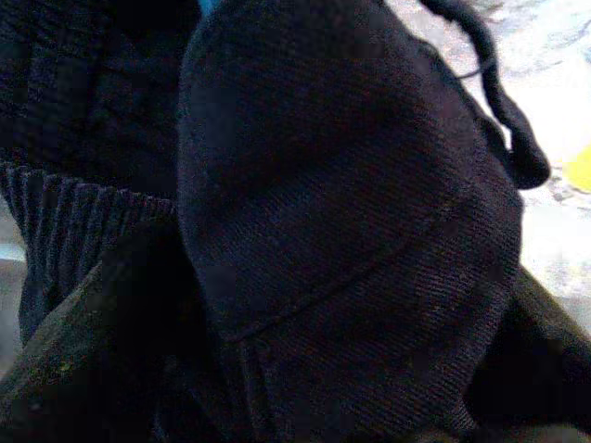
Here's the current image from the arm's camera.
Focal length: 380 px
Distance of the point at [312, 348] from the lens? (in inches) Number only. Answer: 2.4
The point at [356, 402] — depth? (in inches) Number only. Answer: 2.2
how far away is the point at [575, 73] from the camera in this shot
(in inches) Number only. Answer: 33.7
